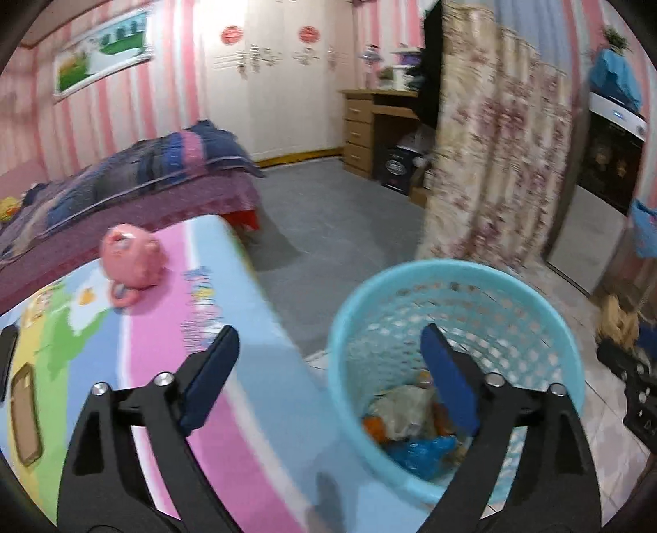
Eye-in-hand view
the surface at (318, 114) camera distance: 2.306 m
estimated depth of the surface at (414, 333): 0.311 m
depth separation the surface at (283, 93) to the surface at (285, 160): 0.383 m
